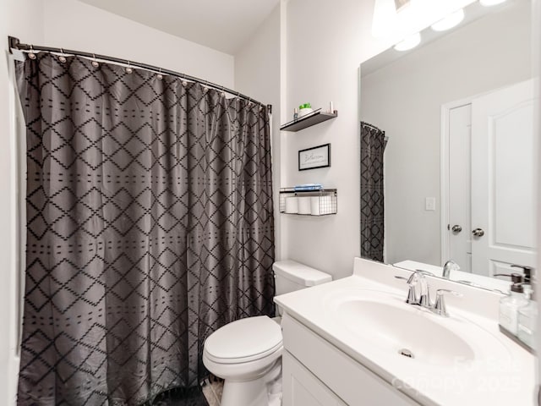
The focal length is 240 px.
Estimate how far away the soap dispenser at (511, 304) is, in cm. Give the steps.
Opposite edges: (521, 275), (504, 329)
Actual size ≈ 17.1 cm
Size in pixels = √((521 - 504)² + (329 - 275)²) = 57 px
Distance = focal length · actual size / size in pixels = 240 · 17.1 / 57 = 72.0 cm
